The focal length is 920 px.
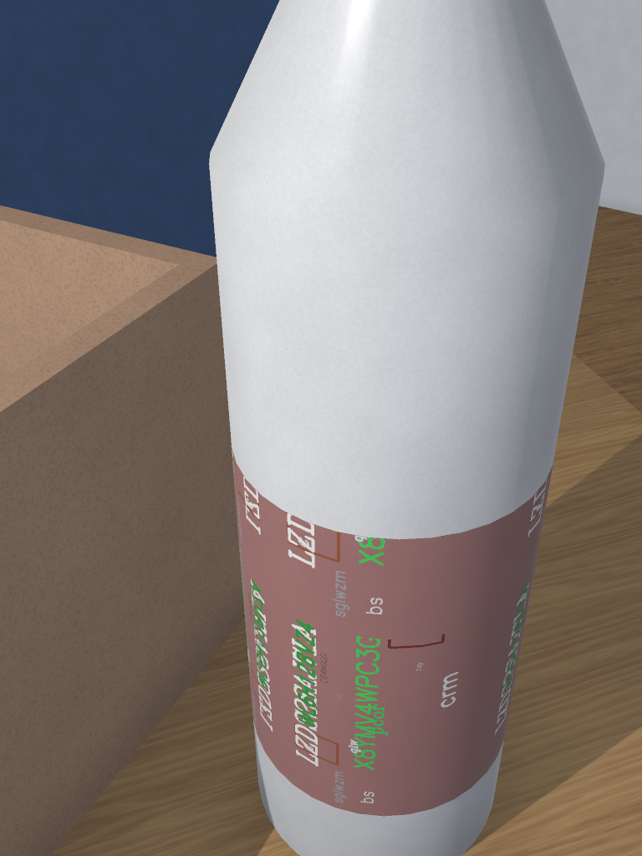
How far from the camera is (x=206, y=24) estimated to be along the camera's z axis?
2.102 m

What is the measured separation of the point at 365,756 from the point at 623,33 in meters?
3.009

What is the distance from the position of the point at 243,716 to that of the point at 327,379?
210 mm

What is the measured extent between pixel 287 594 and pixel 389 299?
0.095 m

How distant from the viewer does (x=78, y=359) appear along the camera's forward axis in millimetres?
256

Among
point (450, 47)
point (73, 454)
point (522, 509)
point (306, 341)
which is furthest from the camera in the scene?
point (73, 454)

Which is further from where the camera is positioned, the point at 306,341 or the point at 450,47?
the point at 306,341

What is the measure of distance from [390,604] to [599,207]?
3.133 m

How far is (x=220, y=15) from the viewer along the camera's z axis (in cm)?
210.1

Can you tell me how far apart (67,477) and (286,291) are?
0.363 ft

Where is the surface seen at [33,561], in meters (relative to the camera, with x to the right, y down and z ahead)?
(-0.083, 0.038, 0.262)

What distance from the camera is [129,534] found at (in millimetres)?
303

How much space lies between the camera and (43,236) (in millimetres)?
329

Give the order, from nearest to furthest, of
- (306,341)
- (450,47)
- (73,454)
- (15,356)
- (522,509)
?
(450,47) → (306,341) → (522,509) → (73,454) → (15,356)

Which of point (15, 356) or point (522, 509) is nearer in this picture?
point (522, 509)

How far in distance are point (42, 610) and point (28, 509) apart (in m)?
0.037

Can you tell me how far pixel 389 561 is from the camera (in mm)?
220

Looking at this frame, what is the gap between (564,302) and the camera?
197 mm

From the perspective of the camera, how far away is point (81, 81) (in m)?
2.077

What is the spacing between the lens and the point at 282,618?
24.9 cm

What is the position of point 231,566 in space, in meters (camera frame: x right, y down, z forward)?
(-0.037, 0.057, 0.377)

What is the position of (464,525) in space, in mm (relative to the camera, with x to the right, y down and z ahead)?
(34, 23, 217)
